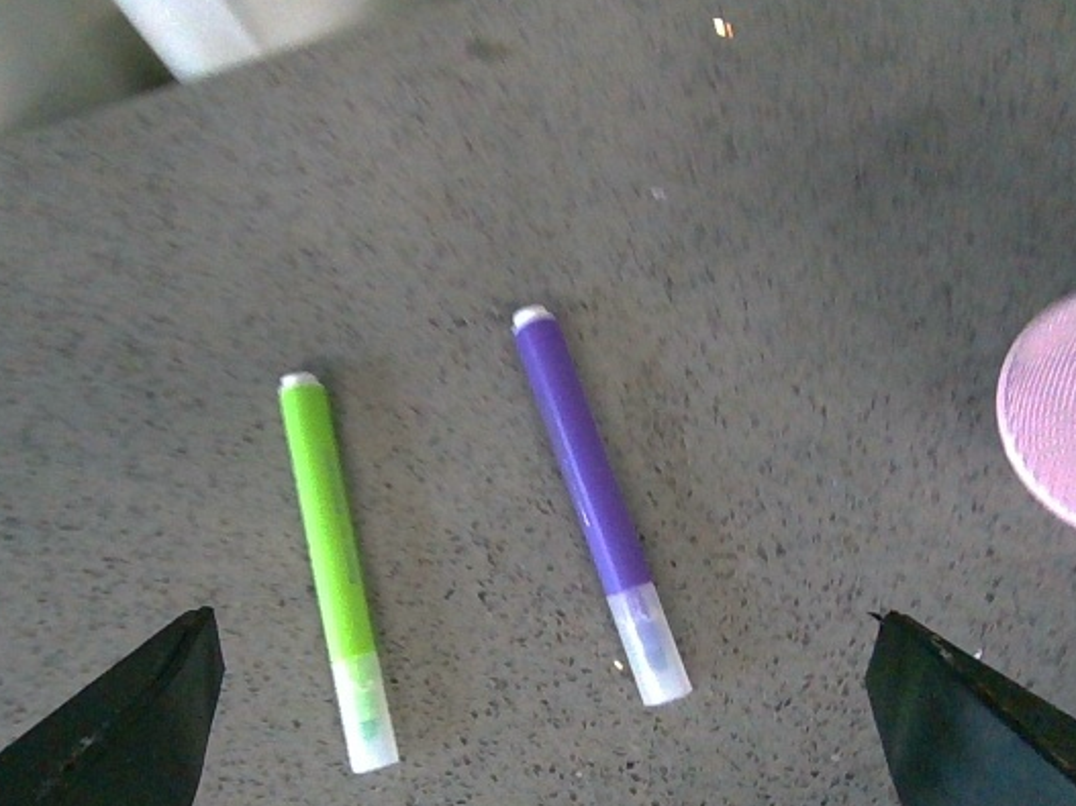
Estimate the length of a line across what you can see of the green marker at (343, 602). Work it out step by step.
Real size ≈ 13.1 cm
Edge pixels: (298, 374), (376, 769)
Apparent size = √((376 - 298)² + (769 - 374)²) = 403 px
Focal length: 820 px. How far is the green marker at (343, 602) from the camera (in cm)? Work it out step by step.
Distance from the camera = focal length · real size / apparent size = 820 · 13.1 / 403 = 26.7 cm
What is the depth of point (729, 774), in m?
0.245
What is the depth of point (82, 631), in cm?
28.4
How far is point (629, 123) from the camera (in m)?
0.290
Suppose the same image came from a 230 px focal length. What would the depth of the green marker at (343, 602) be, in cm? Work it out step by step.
Distance from the camera = focal length · real size / apparent size = 230 · 13.1 / 403 = 7.5 cm
